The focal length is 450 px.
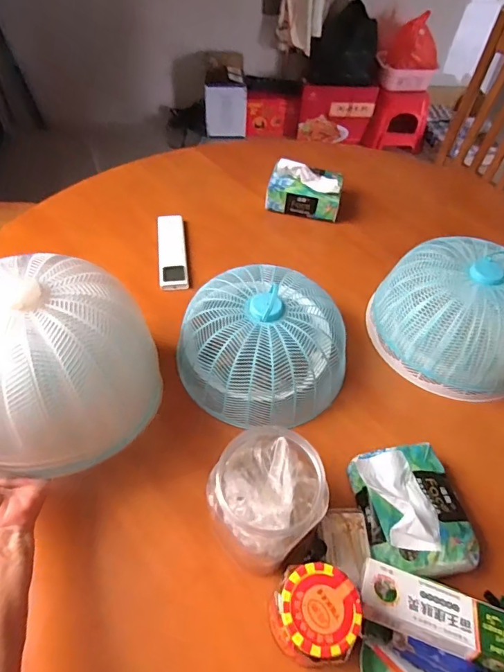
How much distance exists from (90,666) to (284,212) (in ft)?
2.36

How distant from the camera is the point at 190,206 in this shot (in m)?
0.85

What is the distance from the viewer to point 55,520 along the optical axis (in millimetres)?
500

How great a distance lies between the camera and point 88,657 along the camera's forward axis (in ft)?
1.42

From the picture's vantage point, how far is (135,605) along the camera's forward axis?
45.9 cm

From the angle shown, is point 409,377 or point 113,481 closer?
point 113,481

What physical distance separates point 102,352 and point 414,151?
7.461ft

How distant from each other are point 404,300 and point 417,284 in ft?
0.09

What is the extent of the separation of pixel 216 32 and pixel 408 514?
8.301ft

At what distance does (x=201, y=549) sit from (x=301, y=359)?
0.792 ft

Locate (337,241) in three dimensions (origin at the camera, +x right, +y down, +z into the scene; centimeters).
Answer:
(15.6, -17.2, 81.4)

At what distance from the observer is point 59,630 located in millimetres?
441

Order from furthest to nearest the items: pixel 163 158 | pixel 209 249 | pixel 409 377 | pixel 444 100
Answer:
1. pixel 444 100
2. pixel 163 158
3. pixel 209 249
4. pixel 409 377

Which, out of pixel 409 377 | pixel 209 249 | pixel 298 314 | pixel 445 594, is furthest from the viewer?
pixel 209 249

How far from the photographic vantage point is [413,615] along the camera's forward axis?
0.41m

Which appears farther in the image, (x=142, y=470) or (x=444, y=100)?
(x=444, y=100)

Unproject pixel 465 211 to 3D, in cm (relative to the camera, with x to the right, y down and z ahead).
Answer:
(41.4, -24.1, 86.6)

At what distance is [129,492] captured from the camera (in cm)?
52.7

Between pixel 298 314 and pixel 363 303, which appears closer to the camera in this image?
pixel 298 314

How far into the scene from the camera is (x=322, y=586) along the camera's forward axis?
370 millimetres

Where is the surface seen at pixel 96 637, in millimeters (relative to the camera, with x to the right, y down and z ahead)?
(-153, 297, 442)

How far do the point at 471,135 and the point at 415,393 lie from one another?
110.9 cm

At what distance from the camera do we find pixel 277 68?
7.447 feet
